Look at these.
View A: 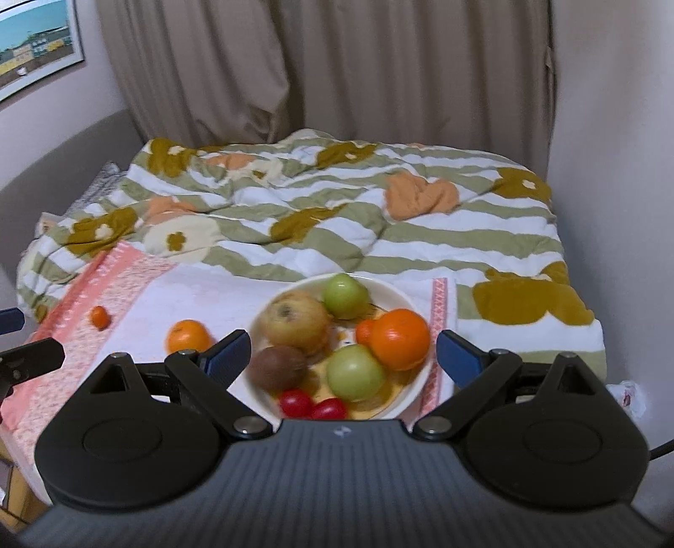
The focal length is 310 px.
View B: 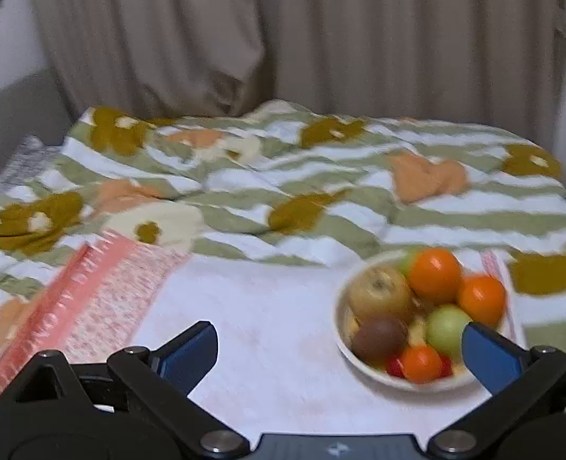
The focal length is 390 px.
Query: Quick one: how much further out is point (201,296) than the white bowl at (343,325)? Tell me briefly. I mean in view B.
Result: Around 9.5 cm deeper.
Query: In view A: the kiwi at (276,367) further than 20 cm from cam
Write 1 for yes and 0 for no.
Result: 1
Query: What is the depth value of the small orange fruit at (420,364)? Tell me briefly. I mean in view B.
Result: 33.9 cm or so.
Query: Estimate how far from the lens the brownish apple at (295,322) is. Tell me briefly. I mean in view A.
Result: 30.0 cm from the camera.
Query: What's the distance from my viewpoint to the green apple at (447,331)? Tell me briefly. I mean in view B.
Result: About 36.7 cm.
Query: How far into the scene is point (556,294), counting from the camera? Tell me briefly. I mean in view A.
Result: I'd estimate 43.6 cm.
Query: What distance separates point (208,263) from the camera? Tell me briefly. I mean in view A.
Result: Maybe 79.1 cm.
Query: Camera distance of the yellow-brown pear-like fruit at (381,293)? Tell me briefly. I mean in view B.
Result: 40.9 cm or so.
